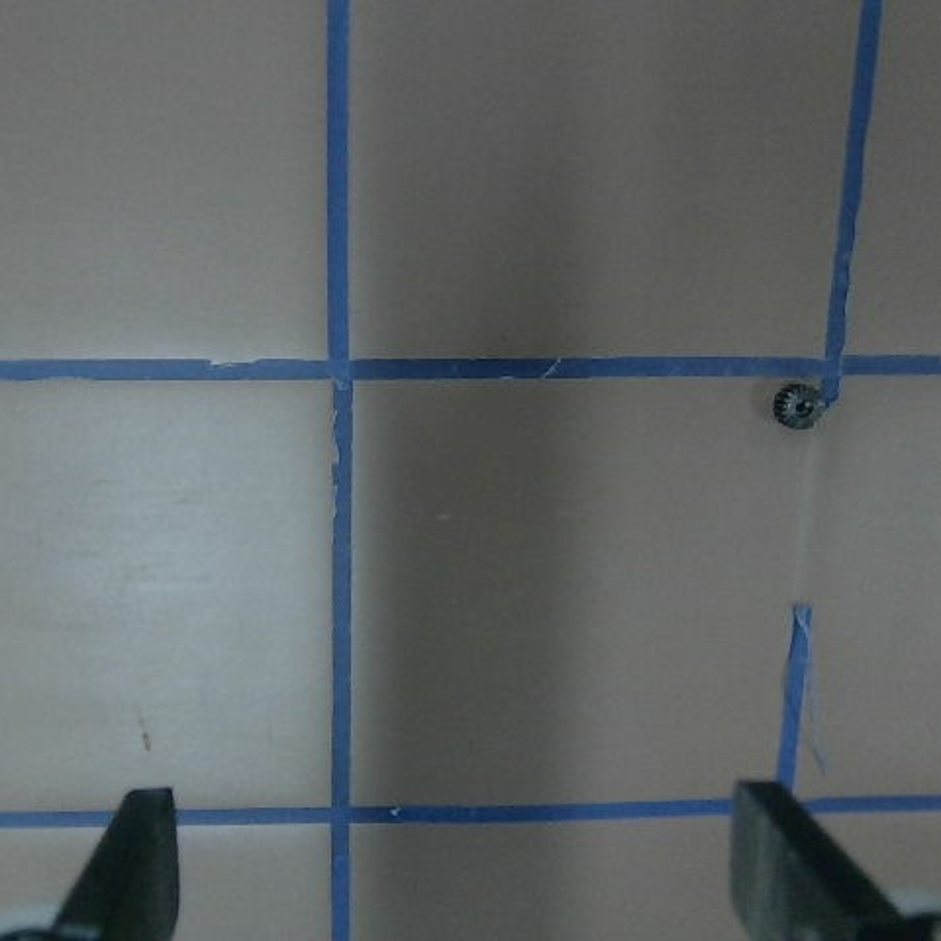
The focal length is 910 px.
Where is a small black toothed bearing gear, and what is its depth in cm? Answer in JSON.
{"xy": [796, 402], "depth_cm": 44.2}
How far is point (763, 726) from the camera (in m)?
0.486
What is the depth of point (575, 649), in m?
0.474
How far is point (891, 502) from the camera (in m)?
0.462
